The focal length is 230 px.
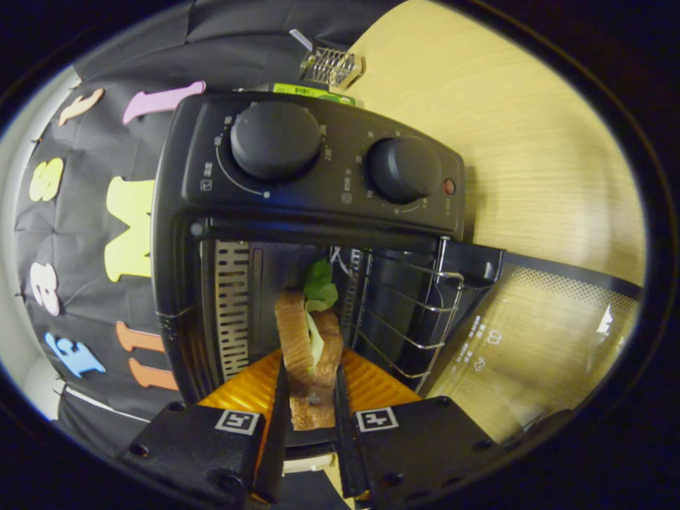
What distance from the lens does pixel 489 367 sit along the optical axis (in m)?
0.123

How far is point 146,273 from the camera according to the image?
1.580ft

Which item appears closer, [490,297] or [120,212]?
[490,297]

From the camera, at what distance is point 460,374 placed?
0.483 ft

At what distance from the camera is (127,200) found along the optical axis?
0.448 m

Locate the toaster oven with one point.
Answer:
[304,212]

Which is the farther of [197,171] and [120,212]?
[120,212]

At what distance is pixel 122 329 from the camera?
0.456 m

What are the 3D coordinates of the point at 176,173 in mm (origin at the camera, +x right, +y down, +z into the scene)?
(-59, -36, 65)

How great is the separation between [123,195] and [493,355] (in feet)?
2.830

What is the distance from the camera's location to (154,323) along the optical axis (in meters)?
0.489

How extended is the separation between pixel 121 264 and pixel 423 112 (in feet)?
2.636

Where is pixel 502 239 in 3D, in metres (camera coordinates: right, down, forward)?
(0.113, -0.013, 0.131)

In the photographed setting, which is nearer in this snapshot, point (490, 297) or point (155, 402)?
point (490, 297)

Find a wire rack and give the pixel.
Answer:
[411, 312]

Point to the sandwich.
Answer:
[310,347]

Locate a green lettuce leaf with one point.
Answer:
(320, 283)

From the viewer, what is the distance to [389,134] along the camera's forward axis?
0.294 ft

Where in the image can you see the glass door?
[531, 340]

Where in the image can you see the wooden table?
(517, 142)

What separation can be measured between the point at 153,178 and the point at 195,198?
2.122 feet

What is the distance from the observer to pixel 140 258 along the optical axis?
474 mm

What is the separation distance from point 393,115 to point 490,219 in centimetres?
19.3
